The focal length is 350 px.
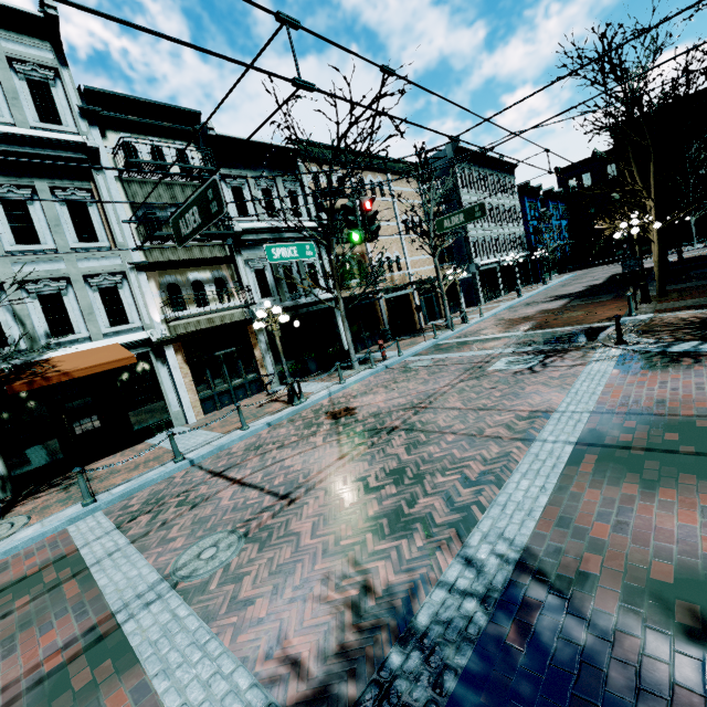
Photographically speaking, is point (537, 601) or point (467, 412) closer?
point (537, 601)

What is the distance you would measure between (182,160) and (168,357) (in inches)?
329

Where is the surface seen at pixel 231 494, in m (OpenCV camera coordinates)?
(-2.41, 2.78, 6.97)

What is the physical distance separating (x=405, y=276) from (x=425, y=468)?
20600mm

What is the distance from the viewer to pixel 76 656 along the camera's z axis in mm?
3922

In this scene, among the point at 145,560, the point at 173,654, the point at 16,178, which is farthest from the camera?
the point at 16,178

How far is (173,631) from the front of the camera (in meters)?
3.94

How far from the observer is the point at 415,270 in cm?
2605

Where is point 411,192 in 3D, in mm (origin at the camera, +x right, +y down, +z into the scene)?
(4348, -12049, 26500)

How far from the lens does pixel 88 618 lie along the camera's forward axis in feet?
14.7

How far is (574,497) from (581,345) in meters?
8.37

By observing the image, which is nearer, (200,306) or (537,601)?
(537,601)

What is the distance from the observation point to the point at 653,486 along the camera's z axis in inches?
169

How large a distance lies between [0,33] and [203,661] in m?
17.4

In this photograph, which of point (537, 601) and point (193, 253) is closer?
point (537, 601)

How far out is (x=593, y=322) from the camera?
14141 millimetres

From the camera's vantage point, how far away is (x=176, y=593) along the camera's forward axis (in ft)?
14.9

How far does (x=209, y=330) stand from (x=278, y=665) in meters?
12.9

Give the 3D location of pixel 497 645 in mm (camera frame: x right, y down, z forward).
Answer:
(1200, 2431, 2941)

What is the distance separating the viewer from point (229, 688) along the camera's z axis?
124 inches

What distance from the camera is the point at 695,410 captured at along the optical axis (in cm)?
577

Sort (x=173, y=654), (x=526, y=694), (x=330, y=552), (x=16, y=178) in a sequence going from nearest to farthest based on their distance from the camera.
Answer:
1. (x=526, y=694)
2. (x=173, y=654)
3. (x=330, y=552)
4. (x=16, y=178)

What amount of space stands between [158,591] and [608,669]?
4.96m
